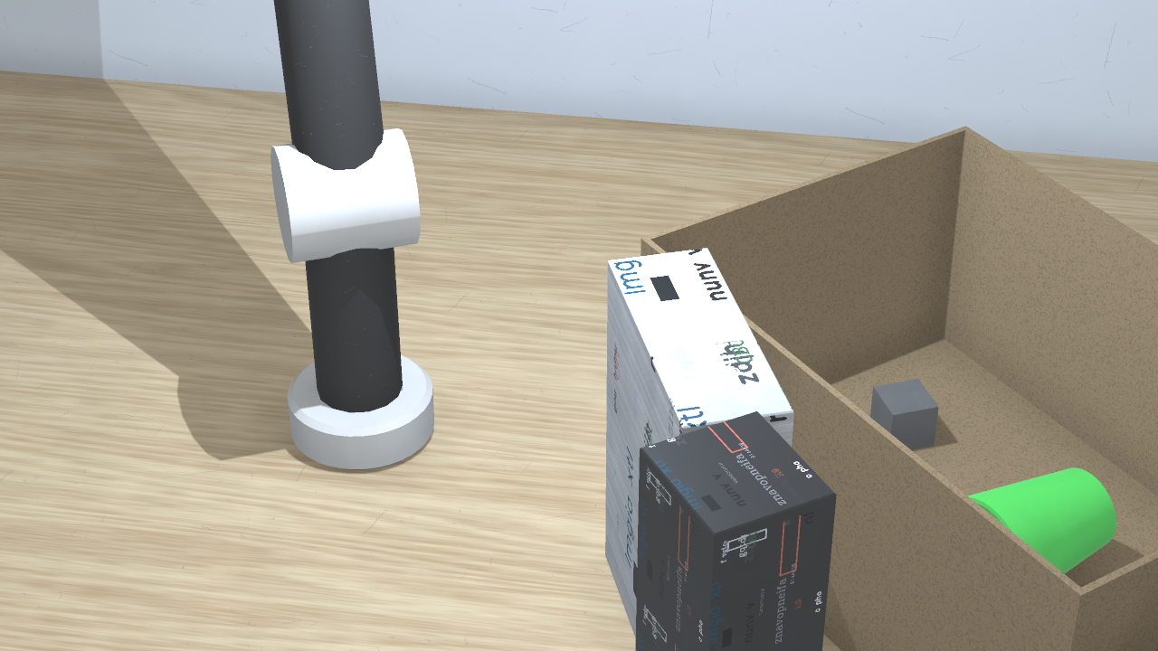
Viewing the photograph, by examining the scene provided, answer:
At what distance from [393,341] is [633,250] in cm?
29.3

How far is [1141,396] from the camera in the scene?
4.227 ft

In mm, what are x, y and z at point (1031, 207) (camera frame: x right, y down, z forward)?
(293, -76, 1322)

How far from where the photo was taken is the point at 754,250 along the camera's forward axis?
130.2 cm

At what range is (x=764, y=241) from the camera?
130.2cm

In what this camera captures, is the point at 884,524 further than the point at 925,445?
No

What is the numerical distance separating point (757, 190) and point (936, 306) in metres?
0.238

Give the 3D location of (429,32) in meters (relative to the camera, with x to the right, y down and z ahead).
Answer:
(-0.124, -0.244, 1.699)

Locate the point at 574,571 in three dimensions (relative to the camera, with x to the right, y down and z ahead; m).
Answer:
(-0.003, 0.151, 1.251)

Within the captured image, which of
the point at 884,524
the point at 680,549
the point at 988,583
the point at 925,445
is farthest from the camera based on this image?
the point at 925,445

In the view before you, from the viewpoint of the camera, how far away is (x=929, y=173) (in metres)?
1.357

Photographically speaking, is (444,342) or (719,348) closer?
(719,348)

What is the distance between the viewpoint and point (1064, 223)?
1.300 meters

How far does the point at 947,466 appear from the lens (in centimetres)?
133.0

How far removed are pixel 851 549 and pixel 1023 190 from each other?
1.007 ft

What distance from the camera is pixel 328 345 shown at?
1.300 metres

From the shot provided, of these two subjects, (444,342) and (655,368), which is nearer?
(655,368)

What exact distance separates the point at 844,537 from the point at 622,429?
139 millimetres

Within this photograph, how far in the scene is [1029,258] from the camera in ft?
4.395

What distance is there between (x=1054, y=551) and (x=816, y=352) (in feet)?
0.839

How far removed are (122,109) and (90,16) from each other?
8.7cm

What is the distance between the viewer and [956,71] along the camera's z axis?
64.61 inches

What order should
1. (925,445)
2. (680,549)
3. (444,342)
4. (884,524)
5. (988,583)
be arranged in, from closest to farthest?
(680,549)
(988,583)
(884,524)
(925,445)
(444,342)
